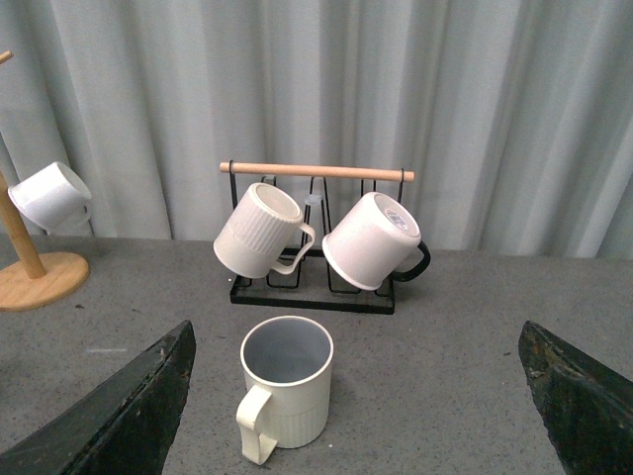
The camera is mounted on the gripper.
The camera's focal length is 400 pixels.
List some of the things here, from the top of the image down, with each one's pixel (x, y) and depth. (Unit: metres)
1. white mug: [55, 196]; 0.507 m
2. white mug: [265, 219]; 0.456 m
3. white mug: [365, 248]; 0.454 m
4. wooden mug tree: [35, 281]; 0.568 m
5. black dish rack: [314, 284]; 0.581 m
6. white mug: [286, 360]; 0.415 m

